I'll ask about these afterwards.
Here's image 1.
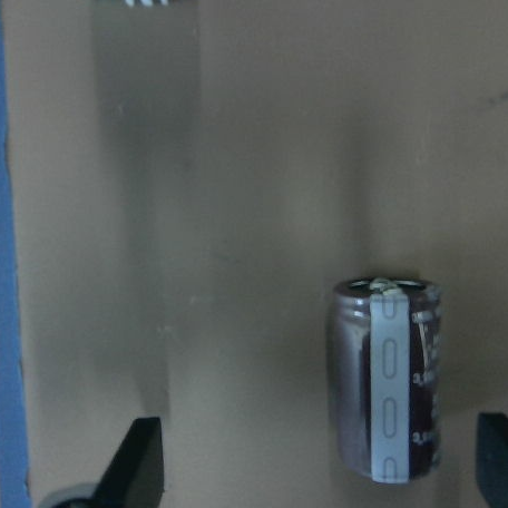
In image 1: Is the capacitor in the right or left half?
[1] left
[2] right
[2] right
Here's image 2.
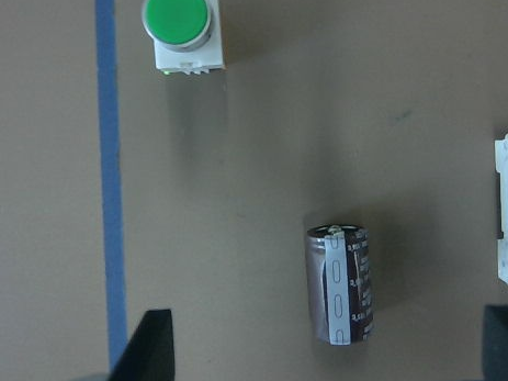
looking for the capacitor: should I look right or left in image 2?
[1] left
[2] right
[2] right
